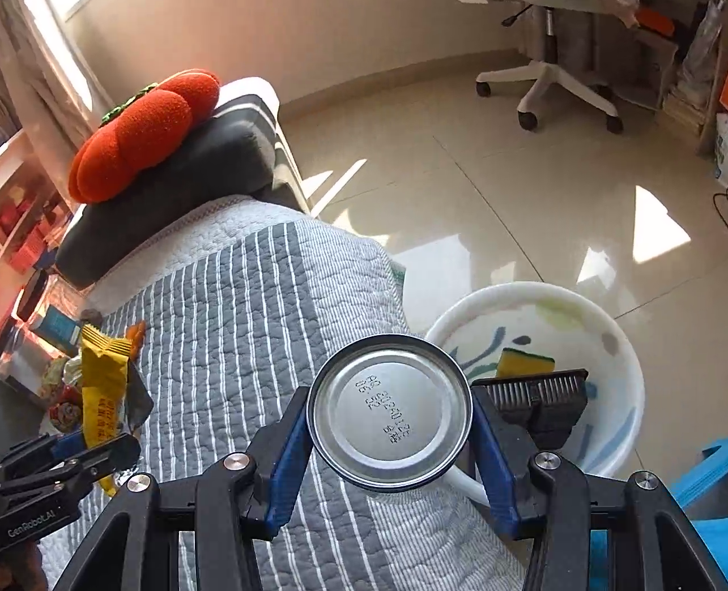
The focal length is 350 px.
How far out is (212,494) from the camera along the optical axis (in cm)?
6.2

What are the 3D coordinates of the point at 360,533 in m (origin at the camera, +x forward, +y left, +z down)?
(0.228, 0.007, 0.187)

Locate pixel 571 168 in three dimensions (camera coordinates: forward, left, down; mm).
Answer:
(796, -567, -360)

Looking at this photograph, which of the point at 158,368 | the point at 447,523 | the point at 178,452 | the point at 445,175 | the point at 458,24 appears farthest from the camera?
the point at 458,24

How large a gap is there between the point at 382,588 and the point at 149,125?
663 millimetres

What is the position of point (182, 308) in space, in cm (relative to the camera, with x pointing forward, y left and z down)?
(44.1, 25.5, 1.6)

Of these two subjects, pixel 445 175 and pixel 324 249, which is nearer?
pixel 324 249

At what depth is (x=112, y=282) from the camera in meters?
0.554

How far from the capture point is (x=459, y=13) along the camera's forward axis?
1153mm

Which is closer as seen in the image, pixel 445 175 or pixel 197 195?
pixel 197 195

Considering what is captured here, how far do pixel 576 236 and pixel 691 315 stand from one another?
1.049 ft

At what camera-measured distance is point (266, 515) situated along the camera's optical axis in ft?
0.207

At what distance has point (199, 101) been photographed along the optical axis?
1.661ft

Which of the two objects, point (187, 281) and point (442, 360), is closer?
point (442, 360)

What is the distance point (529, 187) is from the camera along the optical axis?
2.600 feet

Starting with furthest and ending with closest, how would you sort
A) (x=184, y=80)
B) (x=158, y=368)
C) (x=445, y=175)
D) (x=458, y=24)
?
(x=458, y=24) → (x=445, y=175) → (x=184, y=80) → (x=158, y=368)

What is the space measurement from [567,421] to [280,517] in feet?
0.978

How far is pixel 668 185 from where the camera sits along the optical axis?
670mm

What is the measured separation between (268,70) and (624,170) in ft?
4.714

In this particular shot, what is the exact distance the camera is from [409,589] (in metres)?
0.192

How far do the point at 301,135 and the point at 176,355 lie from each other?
1159 mm

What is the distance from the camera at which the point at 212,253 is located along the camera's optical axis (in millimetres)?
482

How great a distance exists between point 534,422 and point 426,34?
1619mm
